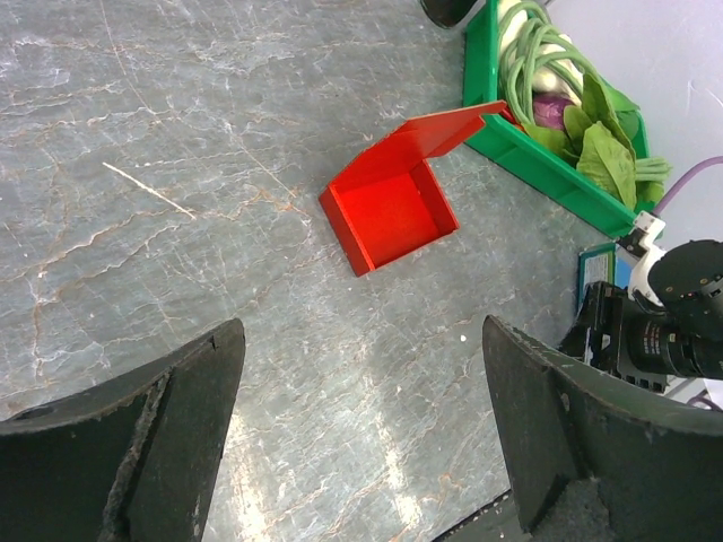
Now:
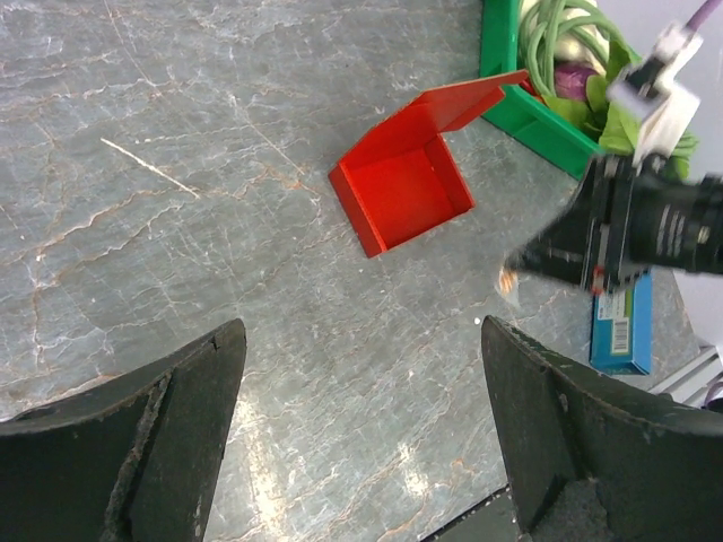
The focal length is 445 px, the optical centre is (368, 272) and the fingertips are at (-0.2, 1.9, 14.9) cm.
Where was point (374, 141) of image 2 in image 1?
[362, 166]
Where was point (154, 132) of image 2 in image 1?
[153, 157]
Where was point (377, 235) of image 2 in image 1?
[366, 255]
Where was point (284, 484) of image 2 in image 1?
[274, 497]
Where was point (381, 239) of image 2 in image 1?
[369, 259]
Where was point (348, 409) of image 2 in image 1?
[337, 423]
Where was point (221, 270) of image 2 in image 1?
[216, 287]
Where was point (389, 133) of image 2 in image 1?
[376, 158]
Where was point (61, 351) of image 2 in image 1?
[59, 364]
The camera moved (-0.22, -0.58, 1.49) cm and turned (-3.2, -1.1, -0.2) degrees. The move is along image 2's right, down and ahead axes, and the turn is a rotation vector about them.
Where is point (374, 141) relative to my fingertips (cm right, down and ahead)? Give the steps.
Match in image 1: (362, 166)
Lens distortion: small
Without the rotation = (362, 166) rotated by (3.2, 1.1, 0.2) degrees = (371, 139)
Shift in x = 371 - 374 = -3 px, too small to triangulate
Depth by eye: about 33.3 cm
Right of the camera = (x - centre x) * depth / focal length = (374 - 368) * 33.3 / 445 = 0.4 cm
Down from the camera = (y - centre y) * depth / focal length = (141 - 272) * 33.3 / 445 = -9.8 cm
From the fingertips = (right, down, depth) - fingertips = (0.4, -9.8, 33.3) - (-0.2, 1.9, 14.9) = (0.6, -11.7, 18.4) cm
Between the fingers? no
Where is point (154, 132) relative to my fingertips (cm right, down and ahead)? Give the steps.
Match in image 1: (153, 157)
Lens distortion: small
Without the rotation = (153, 157) rotated by (3.2, 1.1, 0.2) degrees = (161, 131)
Shift in x = 161 - 154 = 7 px, too small to triangulate
Depth by eye: about 30.6 cm
Right of the camera: about -14.9 cm
Down from the camera: about -9.7 cm
From the fingertips = (right, down, depth) - fingertips = (-14.9, -9.7, 30.6) - (-0.2, 1.9, 14.9) = (-14.7, -11.6, 15.7) cm
Between the fingers? no
